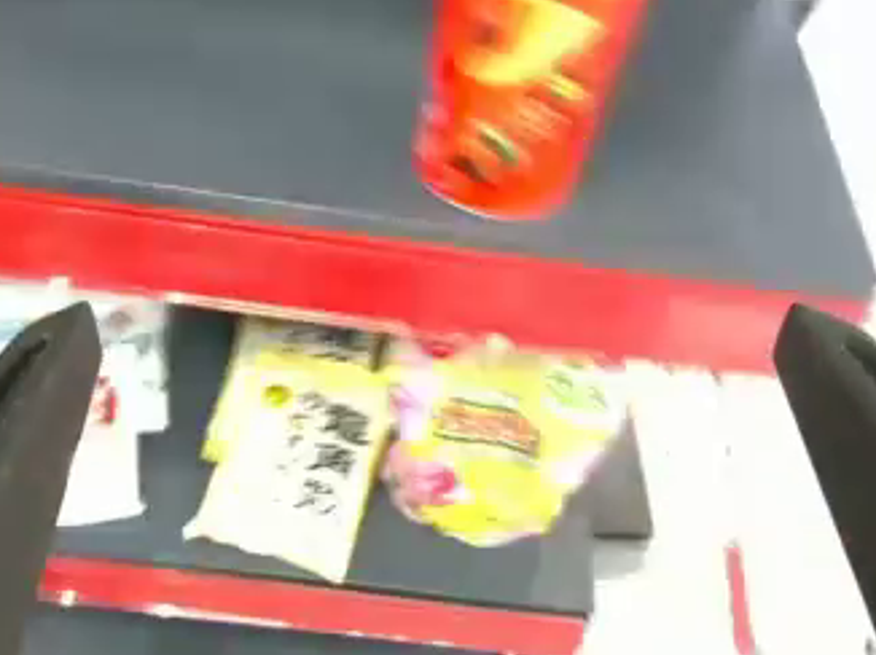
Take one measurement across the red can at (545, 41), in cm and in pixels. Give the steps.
Real size ~ 6.7 cm
Opposite edges: (437, 24), (625, 55)
Size in the image = sqrt((625 - 437)**2 + (55 - 24)**2) = 191 px
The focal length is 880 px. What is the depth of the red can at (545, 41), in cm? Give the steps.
Depth = focal length * real size / size in the image = 880 * 6.7 / 191 = 30.9 cm
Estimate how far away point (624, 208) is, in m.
0.37
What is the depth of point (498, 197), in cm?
35.3
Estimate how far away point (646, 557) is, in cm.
128.9
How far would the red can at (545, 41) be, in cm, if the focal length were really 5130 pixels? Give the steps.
Depth = focal length * real size / size in the image = 5130 * 6.7 / 191 = 180.0 cm
